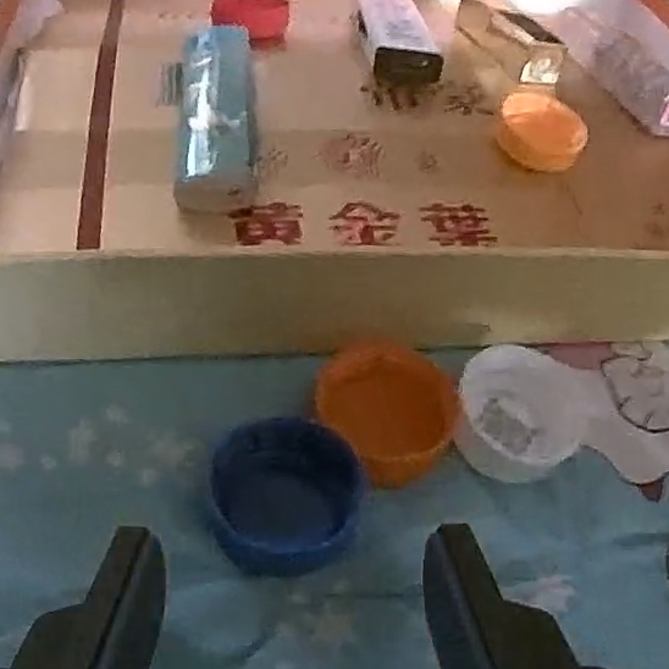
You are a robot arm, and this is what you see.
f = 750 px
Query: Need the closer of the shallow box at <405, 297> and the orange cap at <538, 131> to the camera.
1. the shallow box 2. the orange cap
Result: 1. the shallow box
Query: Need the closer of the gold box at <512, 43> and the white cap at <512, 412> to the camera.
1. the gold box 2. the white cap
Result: 2. the white cap
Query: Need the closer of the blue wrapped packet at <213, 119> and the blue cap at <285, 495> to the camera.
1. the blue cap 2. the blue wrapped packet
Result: 1. the blue cap
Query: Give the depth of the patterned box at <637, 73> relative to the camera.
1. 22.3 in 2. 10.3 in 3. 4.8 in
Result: 2. 10.3 in
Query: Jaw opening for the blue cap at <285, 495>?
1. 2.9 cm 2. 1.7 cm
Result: 1. 2.9 cm
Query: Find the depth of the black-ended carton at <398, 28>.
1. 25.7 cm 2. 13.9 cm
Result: 1. 25.7 cm
